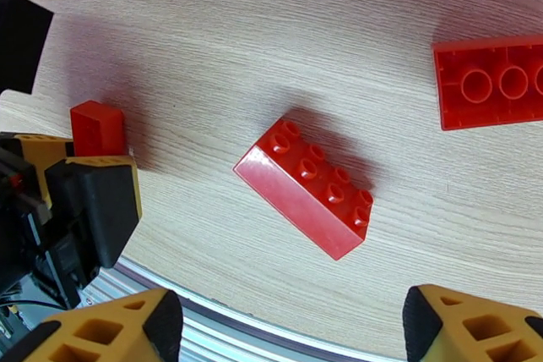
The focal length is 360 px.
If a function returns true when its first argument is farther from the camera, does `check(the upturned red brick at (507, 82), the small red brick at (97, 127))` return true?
no
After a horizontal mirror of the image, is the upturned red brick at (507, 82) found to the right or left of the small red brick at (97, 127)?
left
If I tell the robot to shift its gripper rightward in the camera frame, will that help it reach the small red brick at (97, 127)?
no
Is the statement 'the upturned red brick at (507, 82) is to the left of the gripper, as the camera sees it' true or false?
false
